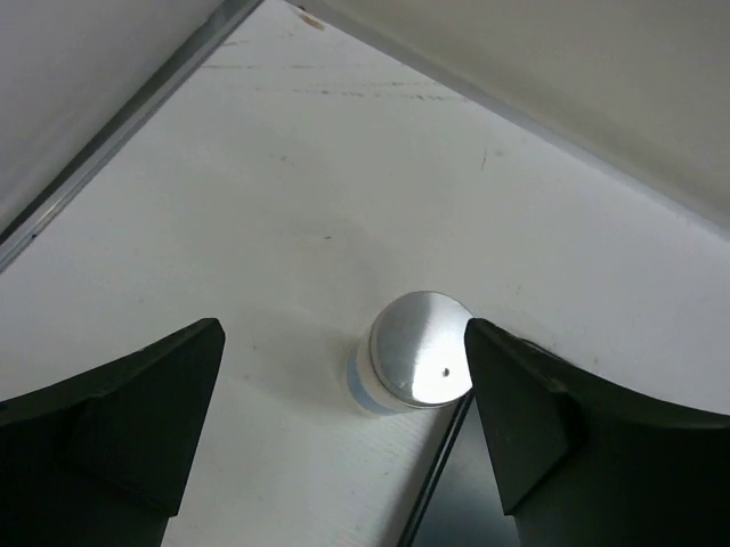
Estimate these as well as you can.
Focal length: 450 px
the depth at the spot at x=69, y=163?
=> The spot at x=69, y=163 has a depth from the camera of 41.2 cm.
Say the depth of the spot at x=176, y=431.
=> The estimated depth of the spot at x=176, y=431 from the camera is 11.4 cm.
Please estimate how far the spot at x=642, y=299 lies from the spot at x=176, y=431.
=> Measured point to point, the spot at x=642, y=299 and the spot at x=176, y=431 are 44.4 cm apart.
Of the spot at x=529, y=352 and the spot at x=383, y=157, which lies nearer to the camera?
=> Of the spot at x=529, y=352 and the spot at x=383, y=157, the lower depth value goes to the spot at x=529, y=352.
